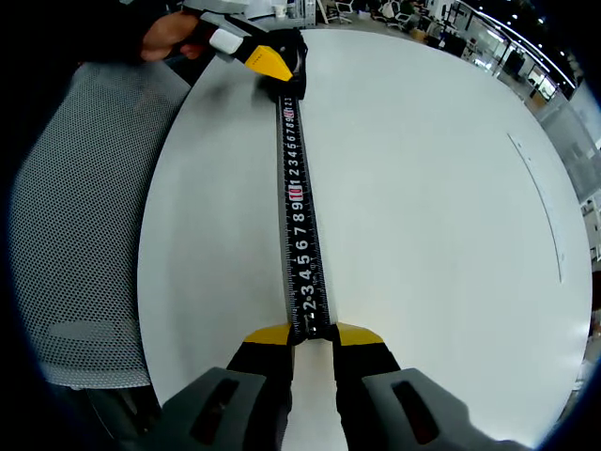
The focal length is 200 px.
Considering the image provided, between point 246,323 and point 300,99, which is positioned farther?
point 300,99

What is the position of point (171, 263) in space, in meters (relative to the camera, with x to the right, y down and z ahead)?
(-0.118, 0.028, 0.142)

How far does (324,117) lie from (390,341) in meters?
0.215

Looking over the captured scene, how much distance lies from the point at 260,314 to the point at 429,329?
0.422 feet

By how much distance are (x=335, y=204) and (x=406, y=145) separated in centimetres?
10.6

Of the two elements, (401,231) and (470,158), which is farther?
(470,158)

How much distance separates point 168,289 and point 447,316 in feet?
0.762

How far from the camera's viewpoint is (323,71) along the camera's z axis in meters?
0.226

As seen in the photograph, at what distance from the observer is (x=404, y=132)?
0.180m

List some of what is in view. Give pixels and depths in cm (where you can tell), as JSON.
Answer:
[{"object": "grey mesh chair seat", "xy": [80, 216]}, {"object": "case", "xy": [295, 68], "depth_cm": 16.3}]

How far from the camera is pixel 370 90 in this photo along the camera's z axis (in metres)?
0.208

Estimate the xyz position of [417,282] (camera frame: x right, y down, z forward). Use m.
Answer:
(0.083, 0.039, 0.132)

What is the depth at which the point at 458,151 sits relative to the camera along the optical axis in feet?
0.569

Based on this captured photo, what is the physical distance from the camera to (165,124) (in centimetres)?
21.4

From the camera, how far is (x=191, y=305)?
0.428ft

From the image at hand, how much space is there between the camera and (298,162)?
15.3 centimetres

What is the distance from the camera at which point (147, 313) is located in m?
0.127
